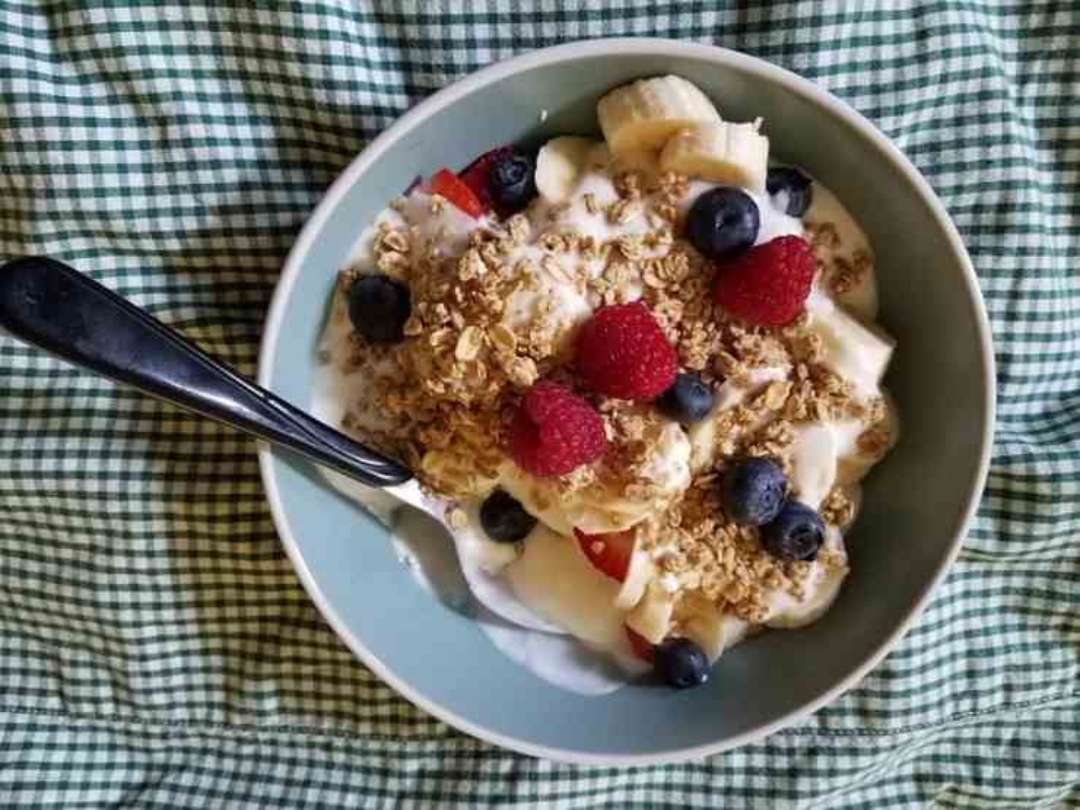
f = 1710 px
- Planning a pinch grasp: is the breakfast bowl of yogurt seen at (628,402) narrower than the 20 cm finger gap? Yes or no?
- Yes
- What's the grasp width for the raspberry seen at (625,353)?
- About 2.0 cm
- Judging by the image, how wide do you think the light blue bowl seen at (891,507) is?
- About 17.1 cm
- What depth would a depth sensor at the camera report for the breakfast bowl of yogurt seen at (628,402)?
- About 38.6 cm
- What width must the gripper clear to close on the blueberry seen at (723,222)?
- About 1.7 cm
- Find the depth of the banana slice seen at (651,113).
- About 37.9 cm
